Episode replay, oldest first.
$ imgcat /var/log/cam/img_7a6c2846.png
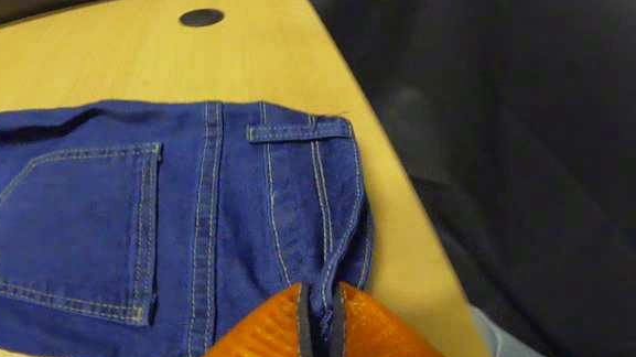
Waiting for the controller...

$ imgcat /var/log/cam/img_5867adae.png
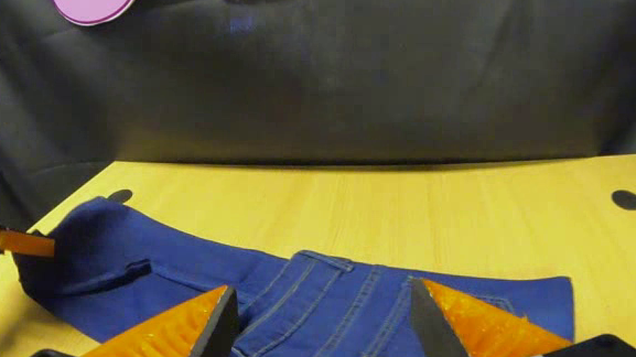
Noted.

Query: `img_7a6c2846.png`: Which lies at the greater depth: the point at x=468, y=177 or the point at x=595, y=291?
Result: The point at x=468, y=177
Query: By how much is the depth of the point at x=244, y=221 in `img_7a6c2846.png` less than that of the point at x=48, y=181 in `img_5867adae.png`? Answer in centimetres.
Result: 71.1 cm
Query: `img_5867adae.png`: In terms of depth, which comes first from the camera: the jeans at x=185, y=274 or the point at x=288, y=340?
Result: The point at x=288, y=340
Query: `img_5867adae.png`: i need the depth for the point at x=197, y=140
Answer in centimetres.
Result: 70.2 cm
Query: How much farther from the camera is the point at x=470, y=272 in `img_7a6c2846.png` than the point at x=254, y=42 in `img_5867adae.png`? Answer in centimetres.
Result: 14.7 cm
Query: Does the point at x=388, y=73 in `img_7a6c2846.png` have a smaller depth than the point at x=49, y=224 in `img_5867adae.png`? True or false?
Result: False
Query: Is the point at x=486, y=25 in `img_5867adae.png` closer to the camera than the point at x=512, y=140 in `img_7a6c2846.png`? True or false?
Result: True
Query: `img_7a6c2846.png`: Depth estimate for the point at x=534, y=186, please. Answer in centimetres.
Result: 54.0 cm
